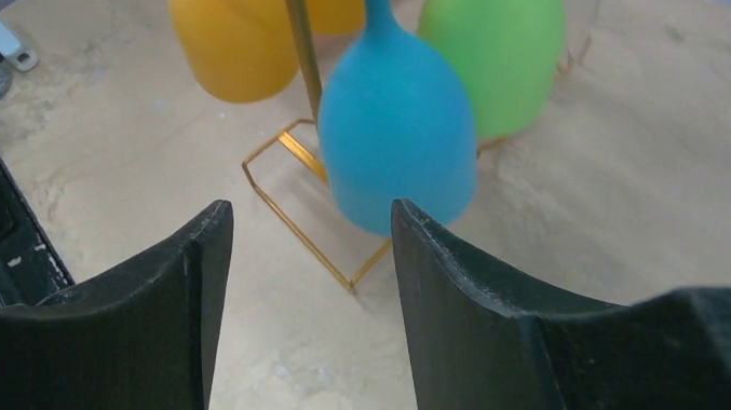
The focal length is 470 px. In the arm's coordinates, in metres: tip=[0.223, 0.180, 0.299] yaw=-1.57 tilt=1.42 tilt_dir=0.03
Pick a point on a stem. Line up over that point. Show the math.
Stem: at (380, 16)
Going straight down, the gripper lands at: (371, 345)
Gap right in the picture ≈ 0.026 m
Gap up in the picture ≈ 0.073 m
Picture right, in the arm's axes = (cos(yaw), sin(yaw)) = (cos(-1.57), sin(-1.57)) = (0.001, -1.000)
Picture up, in the arm's axes = (-sin(yaw), cos(yaw)) = (1.000, 0.001)
Move = gap right * picture right + gap up * picture up = 0.026 * (0.001, -1.000) + 0.073 * (1.000, 0.001) = (0.073, -0.026) m
Goal = tip + move = (0.223, 0.180) + (0.073, -0.026) = (0.296, 0.154) m
Distance to move = sqrt(0.073^2 + (-0.026)^2) = 0.077 m
Lined up before the move (within 0.02 m)? 0.077 >= 0.02, so no
